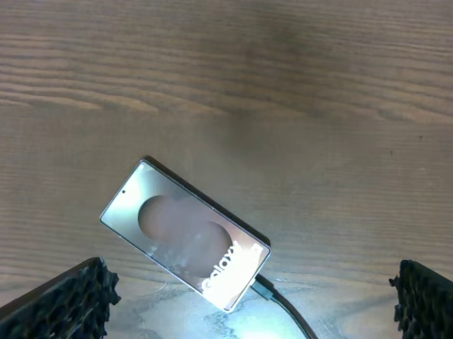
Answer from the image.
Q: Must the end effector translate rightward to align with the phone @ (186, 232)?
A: Nope
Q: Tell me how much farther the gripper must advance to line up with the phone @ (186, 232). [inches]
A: 7.0 in
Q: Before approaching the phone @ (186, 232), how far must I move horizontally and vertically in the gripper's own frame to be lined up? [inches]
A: 3.0 in to the left, then 4.7 in down
